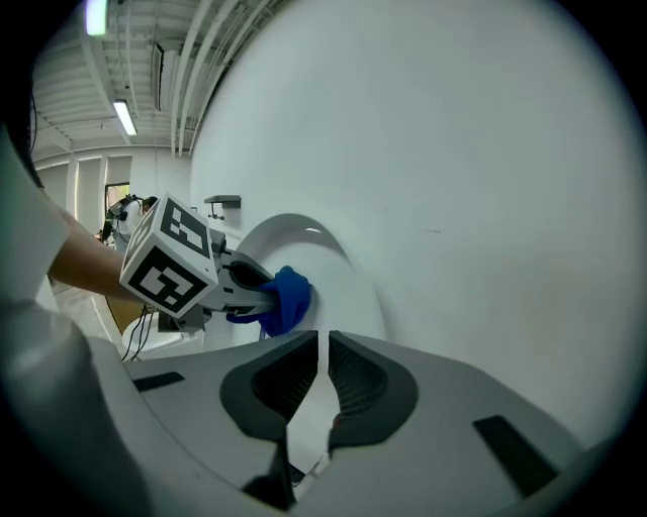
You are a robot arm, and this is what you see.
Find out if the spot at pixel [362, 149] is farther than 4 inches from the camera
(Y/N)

Y

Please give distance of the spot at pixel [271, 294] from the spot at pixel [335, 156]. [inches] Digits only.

10.3

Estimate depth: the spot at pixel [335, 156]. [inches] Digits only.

10.0

